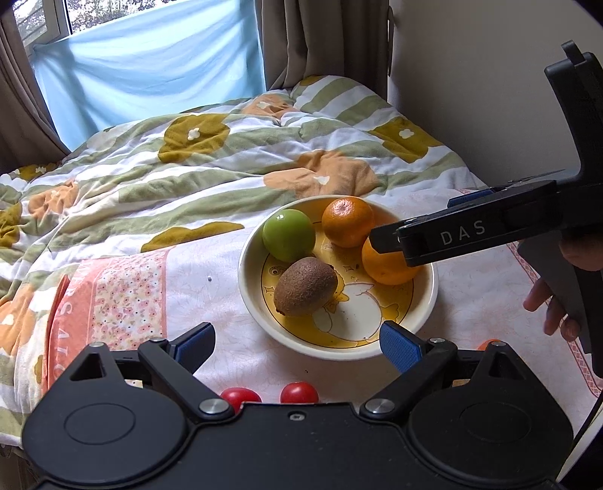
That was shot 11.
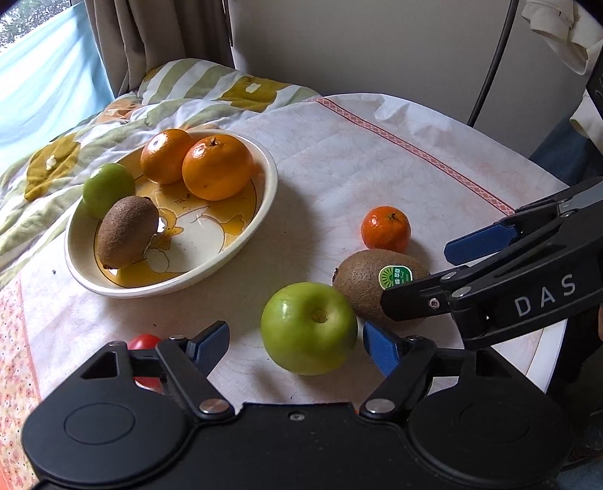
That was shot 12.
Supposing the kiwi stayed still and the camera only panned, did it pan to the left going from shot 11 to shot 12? no
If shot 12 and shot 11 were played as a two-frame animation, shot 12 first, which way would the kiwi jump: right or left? right
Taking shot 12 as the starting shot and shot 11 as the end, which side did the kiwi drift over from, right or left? left
